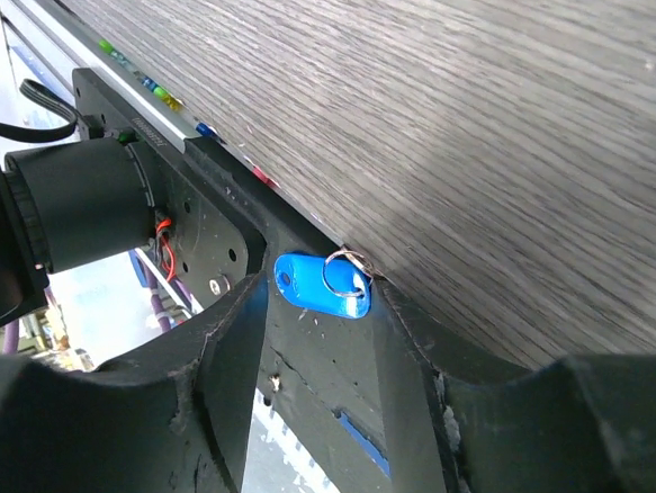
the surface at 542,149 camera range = 3.8 in
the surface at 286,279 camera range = 6.8 in
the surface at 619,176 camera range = 3.4 in
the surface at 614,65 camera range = 3.2 in
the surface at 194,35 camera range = 7.1 in
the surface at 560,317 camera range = 4.1 in
